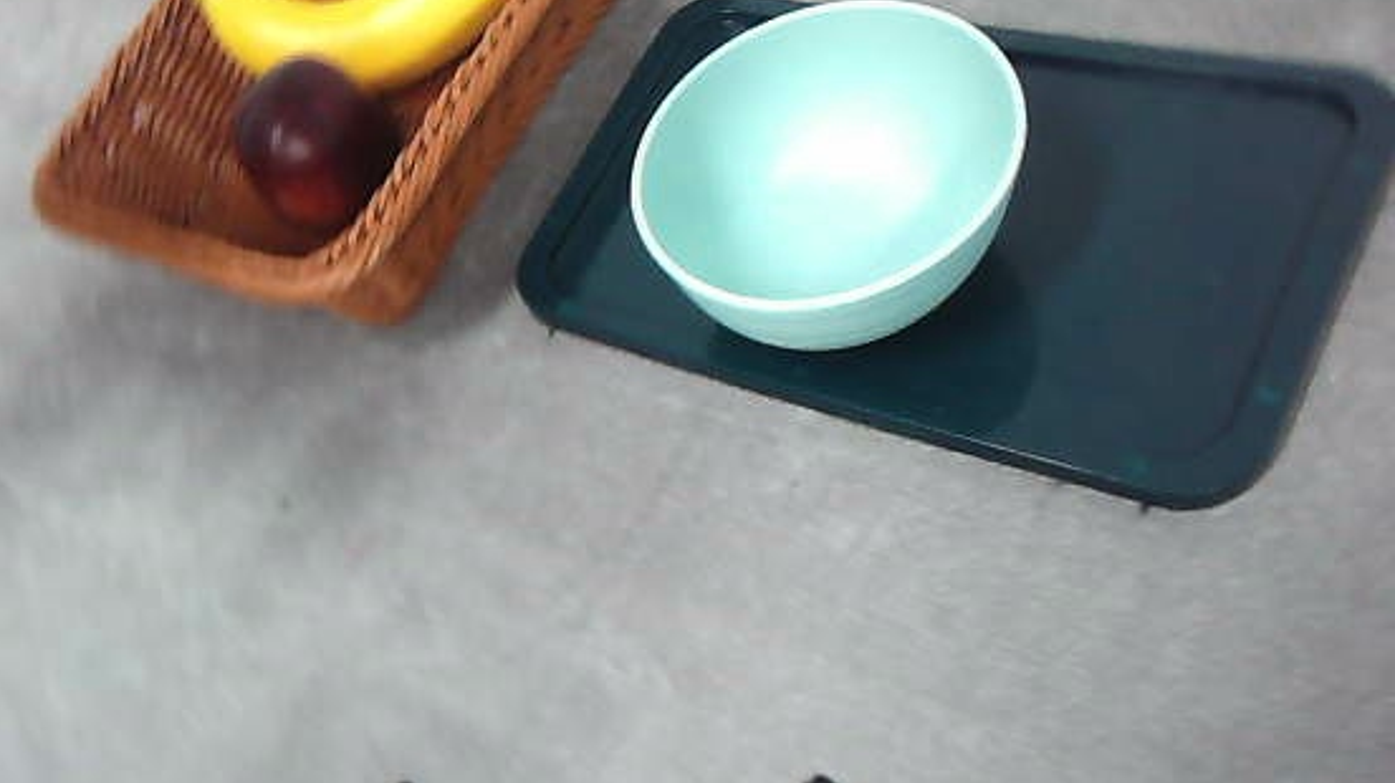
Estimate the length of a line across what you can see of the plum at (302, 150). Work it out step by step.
Actual size ≈ 5.7 cm
Edge pixels: (261, 192), (363, 91)
Apparent size = √((363 - 261)² + (192 - 91)²) = 144 px
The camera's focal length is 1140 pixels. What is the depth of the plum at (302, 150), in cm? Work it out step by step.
Depth = focal length × actual size / apparent size = 1140 × 5.7 / 144 = 45.1 cm
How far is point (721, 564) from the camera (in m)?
0.371
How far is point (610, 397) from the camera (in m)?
0.415
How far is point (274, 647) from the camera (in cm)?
41.7
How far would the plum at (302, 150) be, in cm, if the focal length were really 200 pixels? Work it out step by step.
Depth = focal length × actual size / apparent size = 200 × 5.7 / 144 = 7.9 cm
